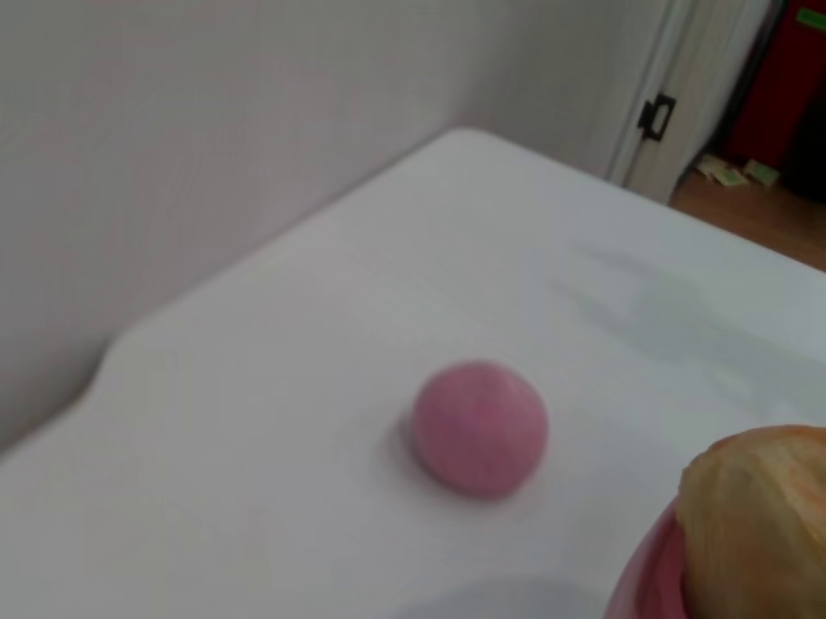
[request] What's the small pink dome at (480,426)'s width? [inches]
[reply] 2.6 inches.
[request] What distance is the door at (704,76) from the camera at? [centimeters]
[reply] 202.3 centimeters.
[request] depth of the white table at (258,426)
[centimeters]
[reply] 38.8 centimeters.
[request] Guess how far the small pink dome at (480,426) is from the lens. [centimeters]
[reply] 35.5 centimeters.
